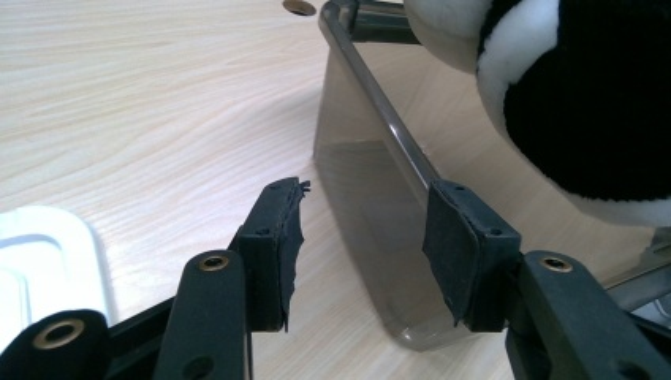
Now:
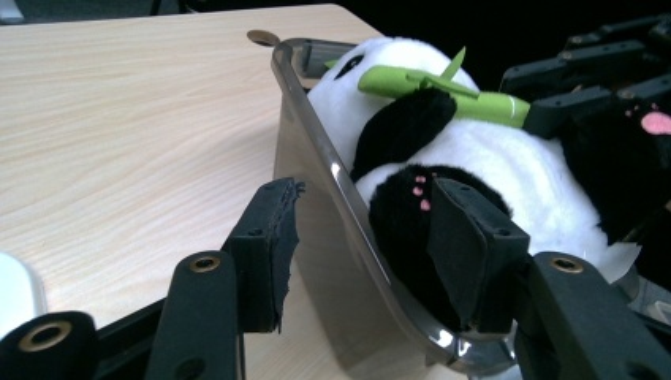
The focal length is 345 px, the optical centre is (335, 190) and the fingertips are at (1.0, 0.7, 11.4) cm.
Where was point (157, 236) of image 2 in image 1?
[204, 201]
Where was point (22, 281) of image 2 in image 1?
[85, 237]
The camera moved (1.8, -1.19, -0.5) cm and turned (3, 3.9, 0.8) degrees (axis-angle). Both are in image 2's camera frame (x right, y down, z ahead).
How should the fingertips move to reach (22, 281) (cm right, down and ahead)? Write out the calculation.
In image 1: (85, 237)
Lens distortion: small
Corrected for the turn = (85, 237) rotated by (-3, -3.9, -0.8) degrees = (46, 263)
Shift in x = 46 − 22 = 24 px
Pixels from centre = 46 − 335 = -289 px
Depth = (focal length × move right − pixels from centre × move ahead) ÷ shift = (345 × 1.8 − (-289) × (-0.5)) ÷ 24 = (621 − 144.5) ÷ 24 = 476.5 ÷ 24 = 19.9 cm
Right of the camera ≈ -18.2 cm
Down from the camera ≈ 5.3 cm
Offset = (right, down, depth) − fingertips = (-18.2, 5.3, 19.9) − (1.0, 0.7, 11.4) = (-19.2, 4.6, 8.5) cm
Between the fingers? no
